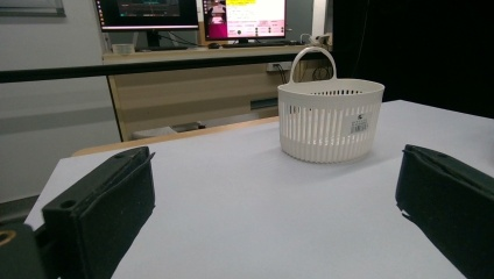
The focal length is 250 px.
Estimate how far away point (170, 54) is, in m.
1.355
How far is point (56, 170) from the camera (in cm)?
37.2
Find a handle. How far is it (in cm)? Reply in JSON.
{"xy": [311, 49], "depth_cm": 40.7}
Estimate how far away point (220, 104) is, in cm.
159.8
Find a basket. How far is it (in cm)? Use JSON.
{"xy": [330, 107], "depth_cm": 32.7}
